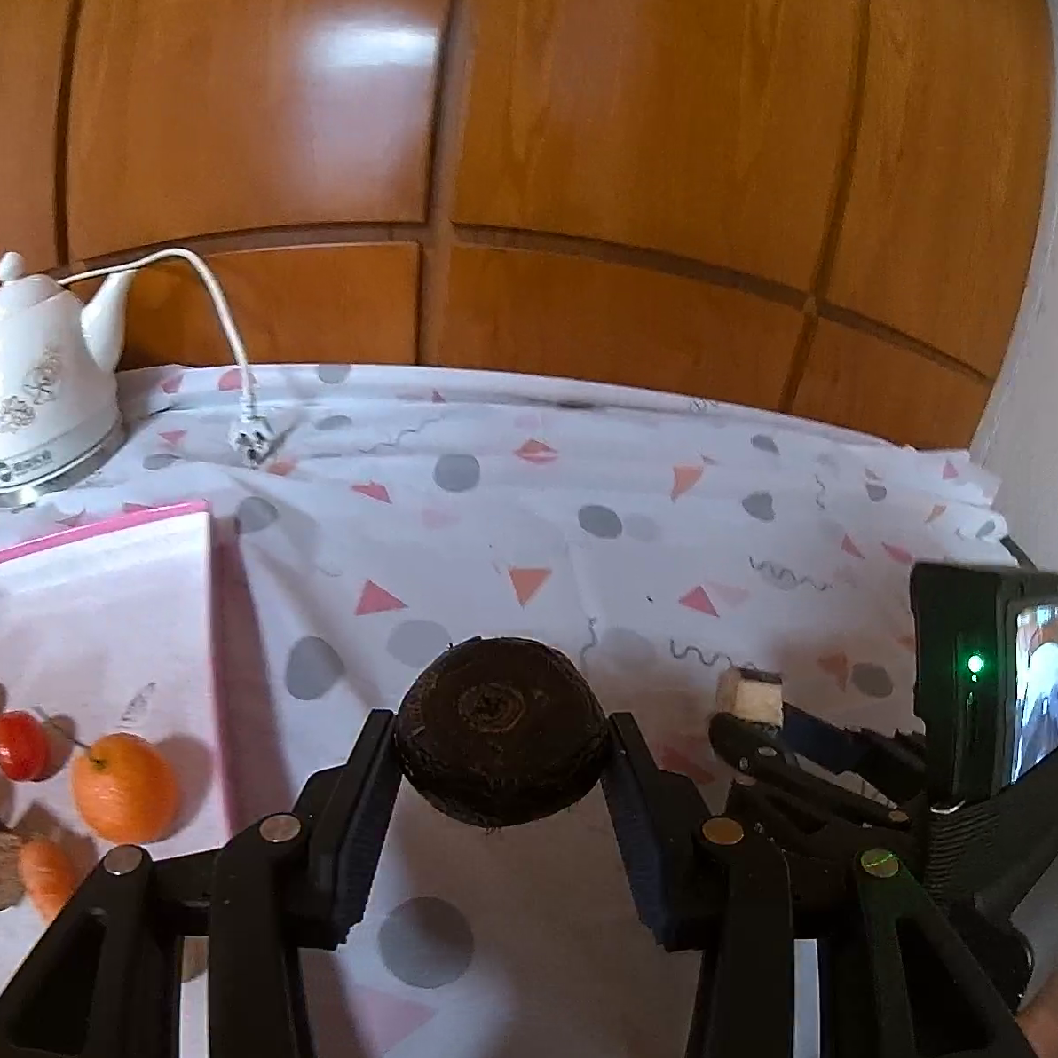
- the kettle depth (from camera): 12 inches
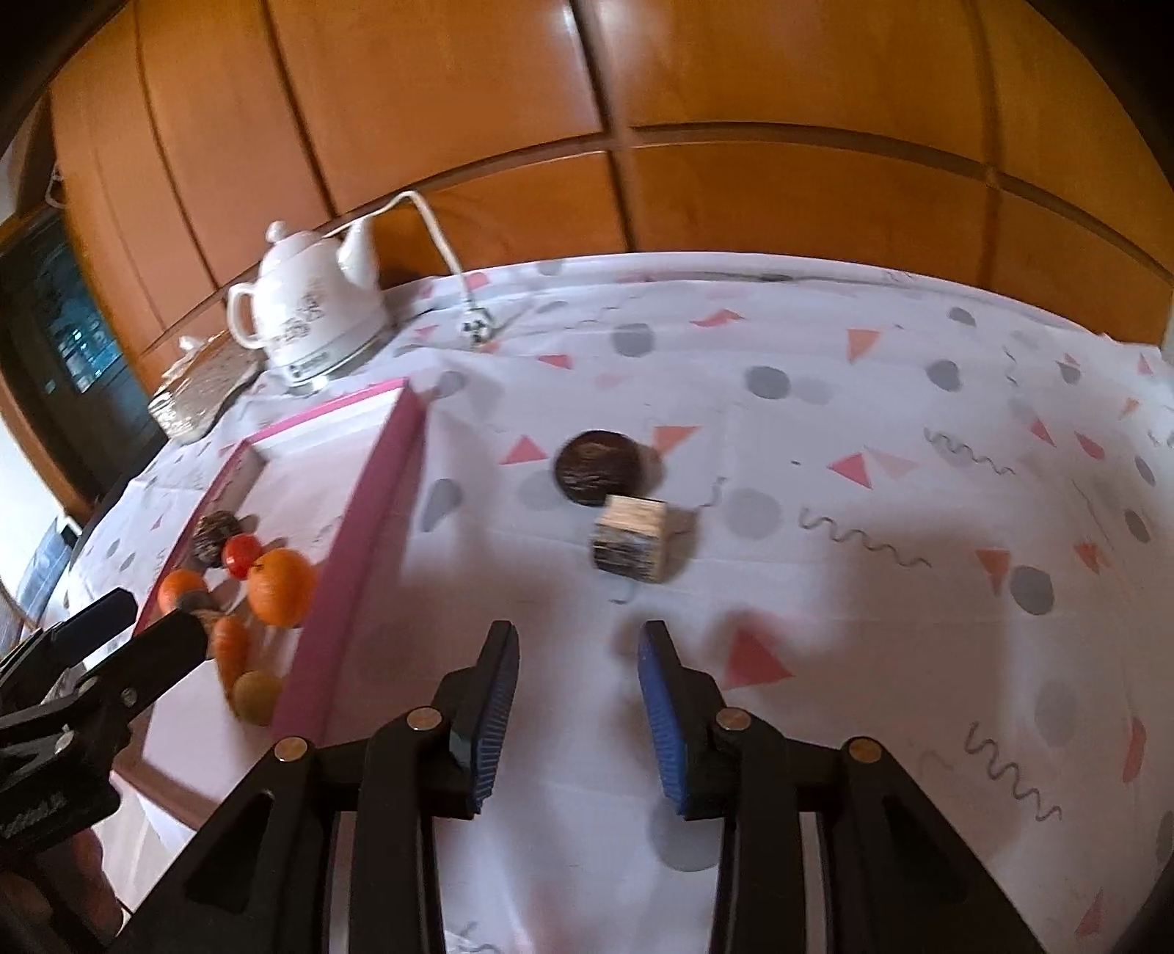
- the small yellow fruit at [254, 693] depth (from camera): 6 inches
